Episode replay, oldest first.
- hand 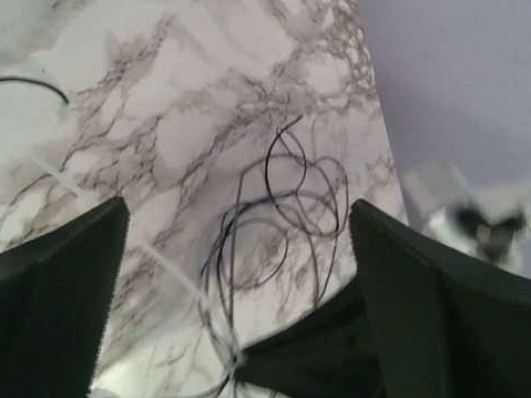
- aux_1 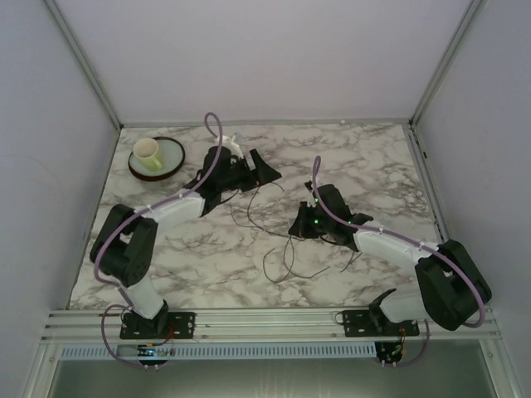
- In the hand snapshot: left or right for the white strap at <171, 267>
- The white strap at <171, 267>? left.
